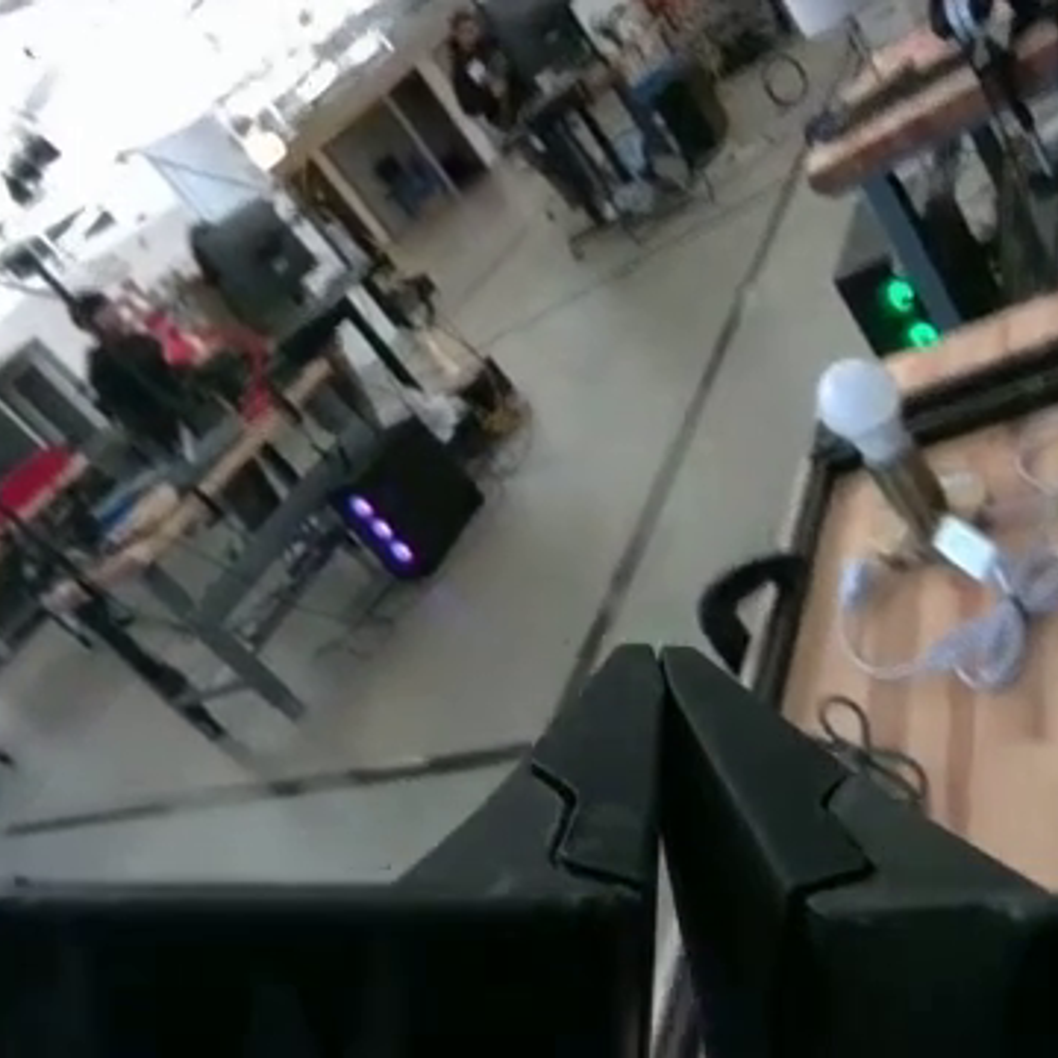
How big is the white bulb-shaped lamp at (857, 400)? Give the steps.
Real size ≈ 7.8 cm
Endpoints: (847, 360), (873, 462)
Size in the image = √((873 − 847)² + (462 − 360)²) = 105 px
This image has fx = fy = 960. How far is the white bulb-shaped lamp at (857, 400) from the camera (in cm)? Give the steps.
Depth = focal length × real size / size in the image = 960 × 7.8 / 105 = 71.3 cm
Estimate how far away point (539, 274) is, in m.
6.403
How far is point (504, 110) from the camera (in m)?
5.806
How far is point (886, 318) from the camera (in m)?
2.219
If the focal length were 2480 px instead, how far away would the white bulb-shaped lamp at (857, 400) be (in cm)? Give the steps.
Depth = focal length × real size / size in the image = 2480 × 7.8 / 105 = 184.2 cm
